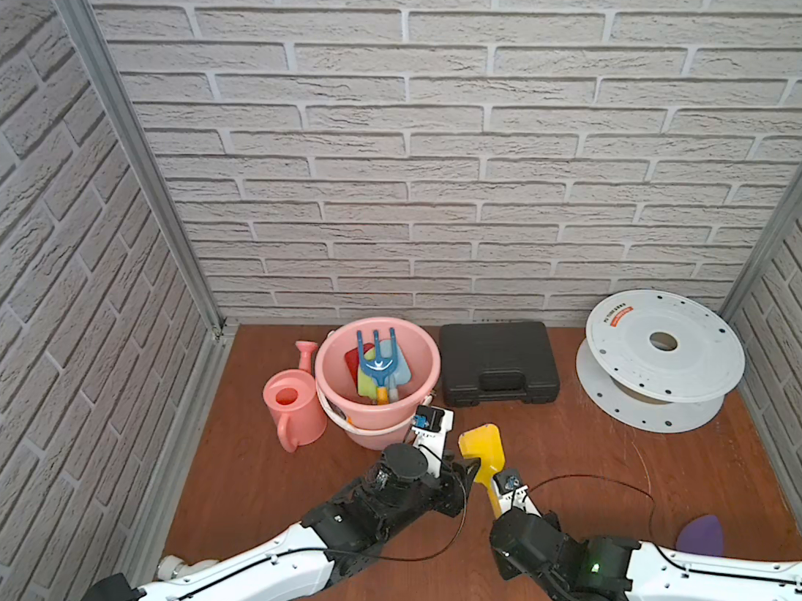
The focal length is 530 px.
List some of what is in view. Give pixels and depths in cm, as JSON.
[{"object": "blue rake yellow handle", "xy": [380, 373], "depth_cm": 99.1}, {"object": "pink watering can", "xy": [301, 418], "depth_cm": 94.5}, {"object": "red shovel wooden handle", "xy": [352, 365], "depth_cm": 100.0}, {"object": "green trowel wooden handle", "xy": [366, 384], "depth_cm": 100.0}, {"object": "black plastic tool case", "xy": [516, 361], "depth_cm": 109.9}, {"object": "white empty filament spool", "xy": [663, 362], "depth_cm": 103.8}]
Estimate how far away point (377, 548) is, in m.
0.603
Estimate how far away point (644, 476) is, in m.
0.986
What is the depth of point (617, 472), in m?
0.995
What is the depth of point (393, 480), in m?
0.583
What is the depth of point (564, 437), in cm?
104.0
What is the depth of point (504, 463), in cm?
83.6
